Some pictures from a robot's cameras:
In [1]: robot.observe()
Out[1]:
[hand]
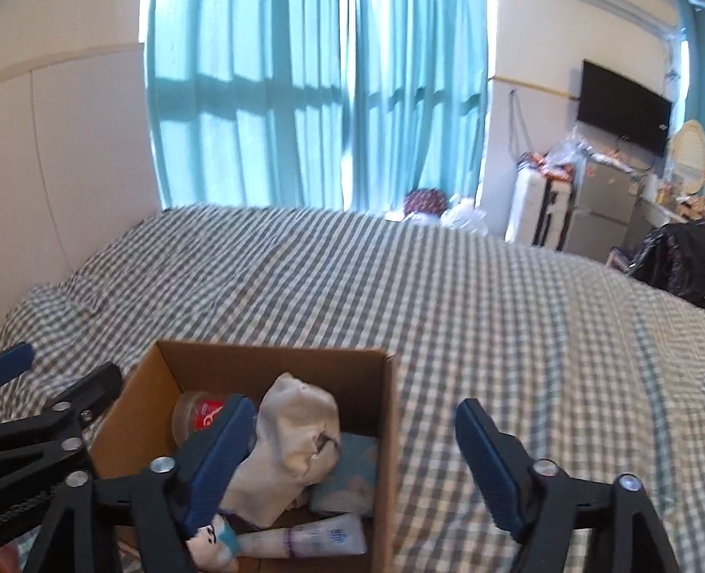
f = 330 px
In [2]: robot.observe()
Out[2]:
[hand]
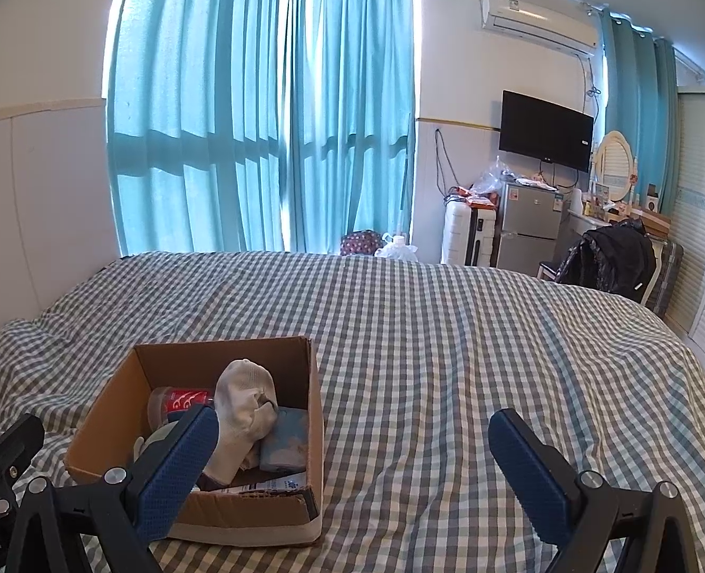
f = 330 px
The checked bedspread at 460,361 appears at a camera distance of 41.6 cm.
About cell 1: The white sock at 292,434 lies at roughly 20.5 cm from the camera.
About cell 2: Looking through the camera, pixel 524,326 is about 47.8 cm away.
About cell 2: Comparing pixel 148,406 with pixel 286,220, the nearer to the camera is pixel 148,406.
